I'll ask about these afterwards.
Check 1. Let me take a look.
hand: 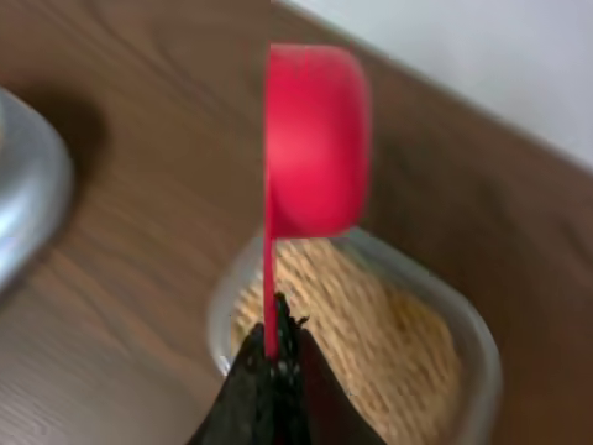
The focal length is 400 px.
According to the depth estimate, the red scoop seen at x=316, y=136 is 10 centimetres from the camera.
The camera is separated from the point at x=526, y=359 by 33 centimetres.
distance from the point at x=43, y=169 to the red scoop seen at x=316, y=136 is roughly 24 centimetres
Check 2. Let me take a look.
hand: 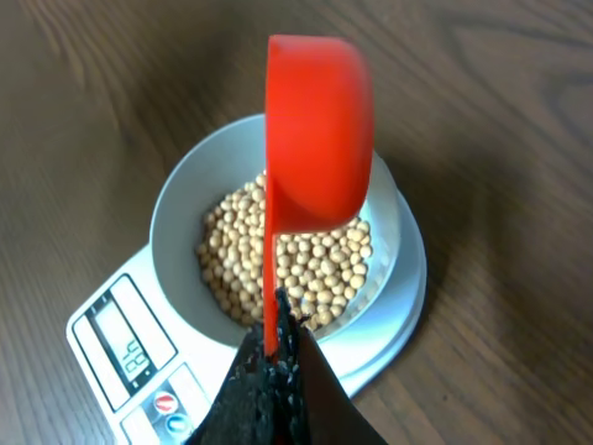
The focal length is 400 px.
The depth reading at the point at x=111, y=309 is 25 centimetres.
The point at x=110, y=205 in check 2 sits 31 centimetres from the camera.
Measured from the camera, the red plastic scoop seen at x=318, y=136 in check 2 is 10 centimetres away.
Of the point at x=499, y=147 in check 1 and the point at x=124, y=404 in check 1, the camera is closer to the point at x=124, y=404 in check 1.
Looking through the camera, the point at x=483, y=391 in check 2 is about 22 centimetres away.
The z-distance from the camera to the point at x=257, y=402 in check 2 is 7 centimetres.
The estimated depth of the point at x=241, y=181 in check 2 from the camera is 23 centimetres.
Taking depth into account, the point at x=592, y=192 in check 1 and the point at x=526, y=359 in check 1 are 19 centimetres apart.
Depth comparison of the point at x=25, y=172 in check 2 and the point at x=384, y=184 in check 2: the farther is the point at x=25, y=172 in check 2.
